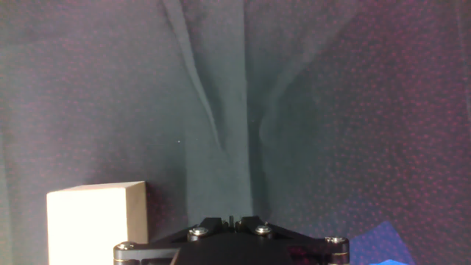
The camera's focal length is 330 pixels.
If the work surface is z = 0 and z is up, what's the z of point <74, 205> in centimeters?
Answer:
5.9 centimeters.
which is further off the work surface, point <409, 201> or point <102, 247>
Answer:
Point <102, 247>.
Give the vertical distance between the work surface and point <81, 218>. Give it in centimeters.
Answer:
5.9 centimeters.
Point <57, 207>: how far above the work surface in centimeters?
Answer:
5.9 centimeters.
